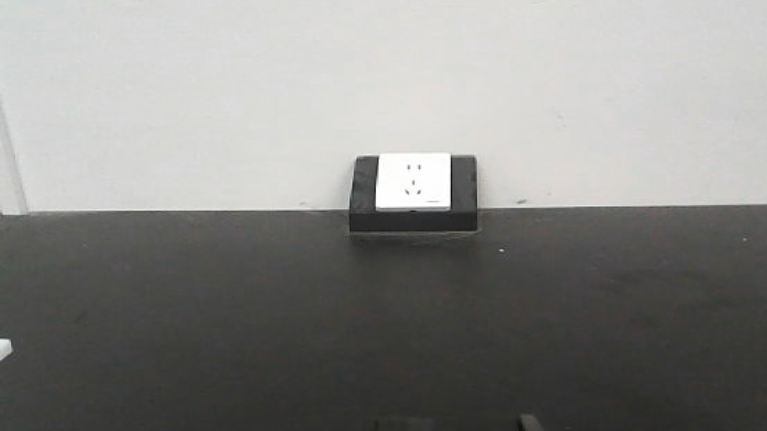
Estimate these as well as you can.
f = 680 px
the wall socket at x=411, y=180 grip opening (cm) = 8.5
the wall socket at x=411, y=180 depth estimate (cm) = 79.2
